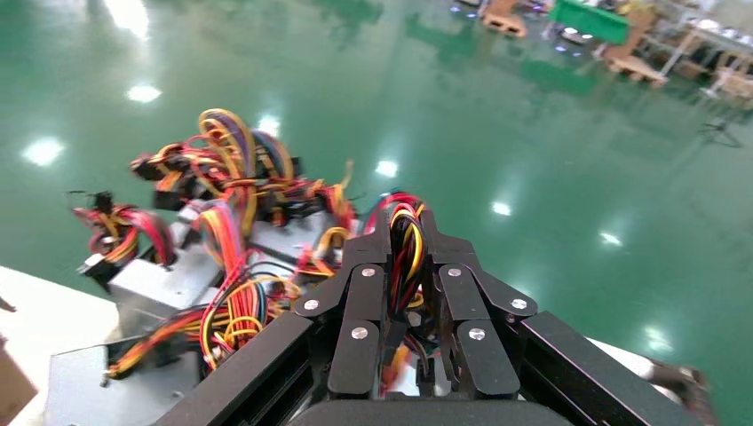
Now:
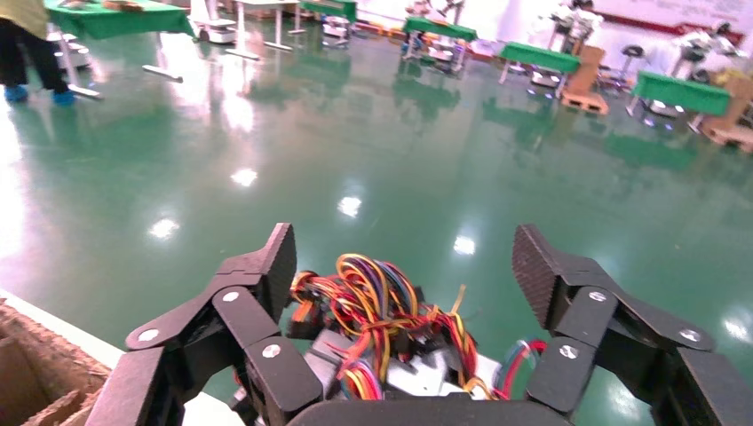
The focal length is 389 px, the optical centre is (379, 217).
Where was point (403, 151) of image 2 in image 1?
[323, 66]
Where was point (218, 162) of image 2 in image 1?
[105, 66]
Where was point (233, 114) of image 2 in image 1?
[118, 12]
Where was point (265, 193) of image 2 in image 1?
[170, 105]
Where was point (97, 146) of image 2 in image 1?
out of view
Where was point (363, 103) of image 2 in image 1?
[279, 11]
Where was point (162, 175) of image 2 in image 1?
[33, 81]
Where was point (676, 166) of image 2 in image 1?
[579, 92]
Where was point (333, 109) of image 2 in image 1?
[244, 15]
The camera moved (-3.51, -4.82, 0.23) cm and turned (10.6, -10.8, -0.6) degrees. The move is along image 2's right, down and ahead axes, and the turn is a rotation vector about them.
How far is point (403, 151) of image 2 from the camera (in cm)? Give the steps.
Same point in image 1: (323, 66)
Lens distortion: small
With the camera's turn undone = (323, 66) rotated by (-10.6, 10.8, 0.6) degrees = (399, 145)
Parallax in y = 145 - 151 = -6 px, too small to triangulate
Estimated depth ≈ 278.7 cm
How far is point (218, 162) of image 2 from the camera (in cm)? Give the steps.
Same point in image 1: (105, 66)
Lens distortion: small
With the camera's turn undone = (105, 66) rotated by (-10.6, 10.8, 0.6) degrees = (214, 153)
Parallax in y = 153 - 162 = -9 px, too small to triangulate
Estimated depth ≈ 240.6 cm
